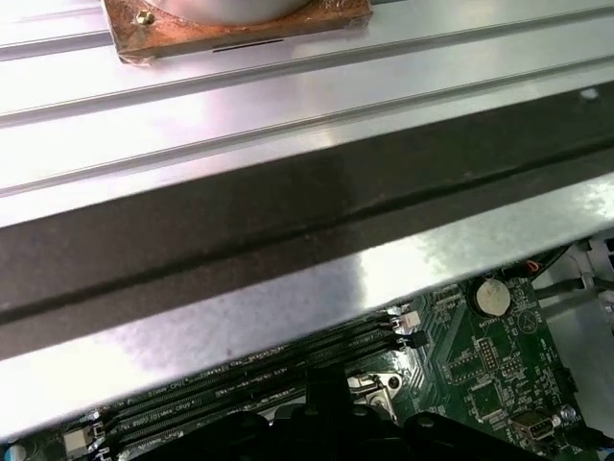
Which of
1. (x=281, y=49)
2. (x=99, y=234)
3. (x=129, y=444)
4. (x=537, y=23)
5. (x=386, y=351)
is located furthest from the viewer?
(x=537, y=23)

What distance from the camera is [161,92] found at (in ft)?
0.713

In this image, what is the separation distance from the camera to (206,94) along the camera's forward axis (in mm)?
222

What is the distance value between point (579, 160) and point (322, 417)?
8.2 centimetres

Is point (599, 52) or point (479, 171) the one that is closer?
point (479, 171)

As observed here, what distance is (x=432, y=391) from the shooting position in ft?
0.627

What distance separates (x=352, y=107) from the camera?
0.238 m

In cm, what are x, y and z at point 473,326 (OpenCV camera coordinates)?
(9.0, 4.9, 20.2)

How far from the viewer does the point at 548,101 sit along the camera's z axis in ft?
0.158

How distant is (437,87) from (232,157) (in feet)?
0.472

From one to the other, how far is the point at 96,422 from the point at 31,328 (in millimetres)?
148

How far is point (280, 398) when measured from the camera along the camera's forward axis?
177mm

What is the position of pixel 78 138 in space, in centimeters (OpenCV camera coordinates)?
(-12.2, -5.2, 20.3)

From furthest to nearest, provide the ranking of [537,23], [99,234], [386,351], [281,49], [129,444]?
1. [537,23]
2. [281,49]
3. [386,351]
4. [129,444]
5. [99,234]

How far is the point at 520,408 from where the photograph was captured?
0.650 feet

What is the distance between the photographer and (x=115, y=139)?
0.207m

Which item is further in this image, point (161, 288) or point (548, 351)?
point (548, 351)

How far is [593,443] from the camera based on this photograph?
18.9cm

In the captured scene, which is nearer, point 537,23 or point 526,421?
point 526,421

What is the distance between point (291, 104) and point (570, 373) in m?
0.217

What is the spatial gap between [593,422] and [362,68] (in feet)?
0.831

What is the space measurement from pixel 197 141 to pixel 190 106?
22 millimetres

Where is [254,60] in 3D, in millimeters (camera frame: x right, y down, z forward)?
(-31, -106, 231)
